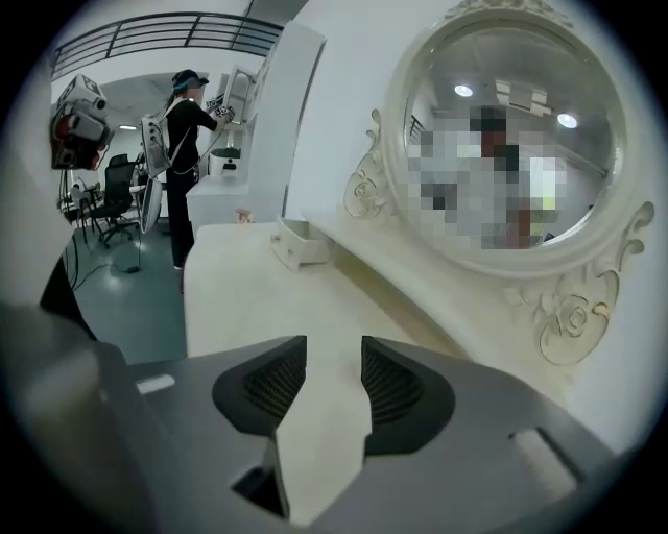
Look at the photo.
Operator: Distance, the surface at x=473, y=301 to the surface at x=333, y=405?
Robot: My estimate is 29.7 centimeters.
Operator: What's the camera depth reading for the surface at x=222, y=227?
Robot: It's roughly 44.4 centimeters from the lens.
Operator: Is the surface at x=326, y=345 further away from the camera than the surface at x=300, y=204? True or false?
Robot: False.
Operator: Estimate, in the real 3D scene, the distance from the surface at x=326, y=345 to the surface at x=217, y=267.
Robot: About 29.3 centimeters, straight-line.
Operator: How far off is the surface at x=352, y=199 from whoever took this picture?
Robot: Estimated at 44.8 centimeters.
